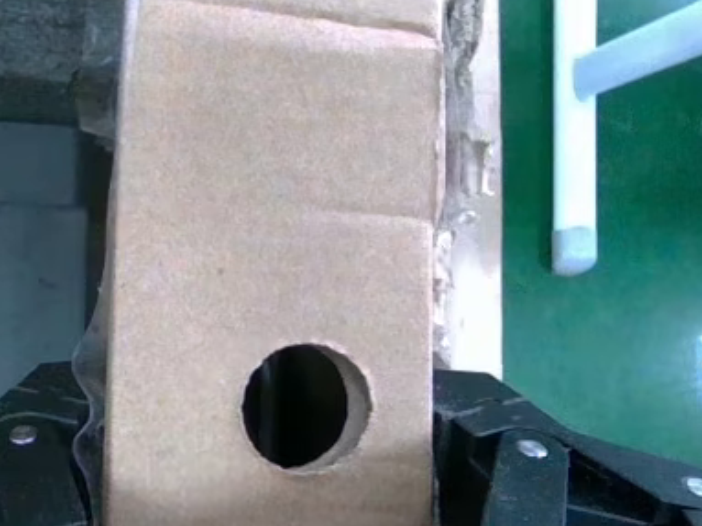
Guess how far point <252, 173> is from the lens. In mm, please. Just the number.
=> 123
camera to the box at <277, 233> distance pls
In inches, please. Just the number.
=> 4.9
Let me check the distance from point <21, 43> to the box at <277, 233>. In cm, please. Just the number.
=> 23.5
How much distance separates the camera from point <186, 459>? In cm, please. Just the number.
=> 11.5
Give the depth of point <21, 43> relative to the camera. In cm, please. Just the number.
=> 30.7
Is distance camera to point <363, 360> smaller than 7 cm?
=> Nope.
